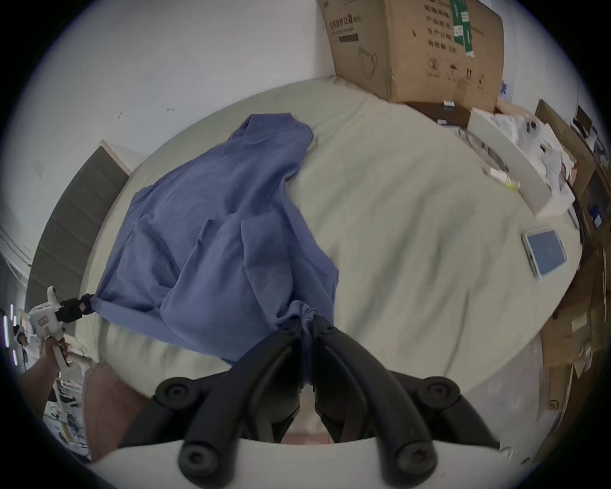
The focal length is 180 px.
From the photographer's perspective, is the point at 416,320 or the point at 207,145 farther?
the point at 207,145

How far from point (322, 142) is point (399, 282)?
10.69 inches

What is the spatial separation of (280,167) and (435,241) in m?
0.235

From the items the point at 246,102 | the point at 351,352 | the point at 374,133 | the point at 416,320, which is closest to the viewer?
the point at 351,352

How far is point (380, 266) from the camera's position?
17.3 centimetres

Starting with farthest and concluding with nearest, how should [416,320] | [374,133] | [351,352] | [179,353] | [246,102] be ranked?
[246,102] > [374,133] > [179,353] > [416,320] > [351,352]

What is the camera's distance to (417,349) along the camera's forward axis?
12.6 cm

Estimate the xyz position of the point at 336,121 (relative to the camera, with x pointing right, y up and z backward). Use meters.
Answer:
(0.070, 0.274, -0.337)

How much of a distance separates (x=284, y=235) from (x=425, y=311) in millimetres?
169

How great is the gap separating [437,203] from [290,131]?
29.1 cm

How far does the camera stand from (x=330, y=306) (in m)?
0.162

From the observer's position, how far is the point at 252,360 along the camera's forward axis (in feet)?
0.206

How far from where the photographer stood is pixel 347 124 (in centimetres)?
32.0

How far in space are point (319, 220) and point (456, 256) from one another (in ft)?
0.551

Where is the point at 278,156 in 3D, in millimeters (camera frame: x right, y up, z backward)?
(-44, 146, -273)

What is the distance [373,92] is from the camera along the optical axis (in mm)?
421

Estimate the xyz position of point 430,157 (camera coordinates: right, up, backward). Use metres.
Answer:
(0.209, 0.147, -0.232)

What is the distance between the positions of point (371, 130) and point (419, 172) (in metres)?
0.144

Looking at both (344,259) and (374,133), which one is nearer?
(344,259)

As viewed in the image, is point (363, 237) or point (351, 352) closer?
point (351, 352)

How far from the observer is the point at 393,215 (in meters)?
0.197

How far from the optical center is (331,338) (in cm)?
7.9

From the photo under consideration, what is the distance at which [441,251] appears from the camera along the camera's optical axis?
16.2cm
